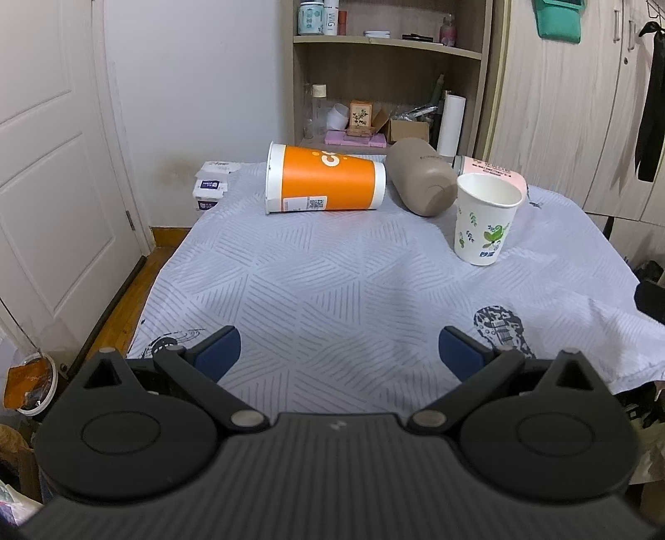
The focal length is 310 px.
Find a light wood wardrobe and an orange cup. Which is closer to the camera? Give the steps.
Light wood wardrobe: at (562, 107), depth ≈ 57.4 cm
Orange cup: at (303, 179), depth ≈ 33.8 cm
Depths: 33.8 < 57.4
Closer: orange cup
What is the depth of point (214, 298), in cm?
26.0
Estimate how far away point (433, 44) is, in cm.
60.3
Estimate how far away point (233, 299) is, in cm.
26.0
